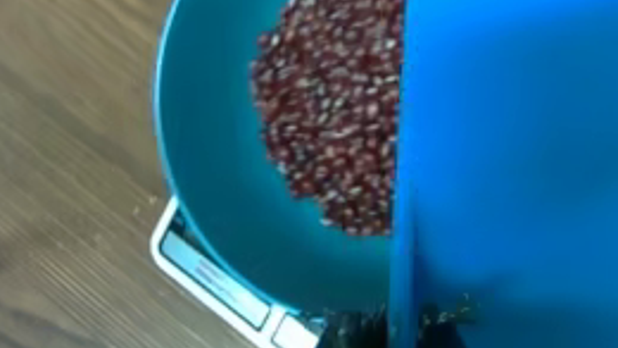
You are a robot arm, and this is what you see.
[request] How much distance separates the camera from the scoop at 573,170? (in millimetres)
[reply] about 102mm
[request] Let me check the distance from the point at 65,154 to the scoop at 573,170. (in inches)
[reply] about 14.8in
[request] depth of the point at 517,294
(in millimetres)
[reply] about 105mm
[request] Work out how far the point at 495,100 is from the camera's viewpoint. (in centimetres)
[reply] about 10.2cm
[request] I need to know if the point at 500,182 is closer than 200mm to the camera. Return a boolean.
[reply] true
